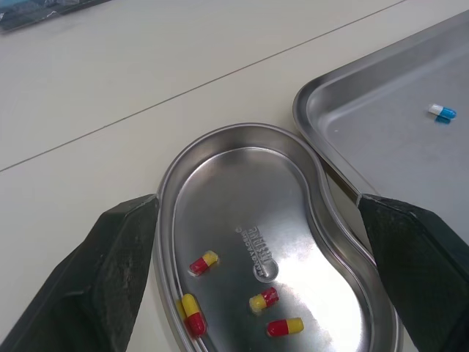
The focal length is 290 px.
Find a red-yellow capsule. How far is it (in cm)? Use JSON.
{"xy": [196, 322], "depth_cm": 14.7}
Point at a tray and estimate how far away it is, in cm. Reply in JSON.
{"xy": [248, 181], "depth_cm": 19.9}
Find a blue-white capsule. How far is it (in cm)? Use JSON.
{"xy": [438, 110], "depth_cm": 23.2}
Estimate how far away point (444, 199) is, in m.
0.19
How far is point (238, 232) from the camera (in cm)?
18.0
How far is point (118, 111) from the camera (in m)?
0.25
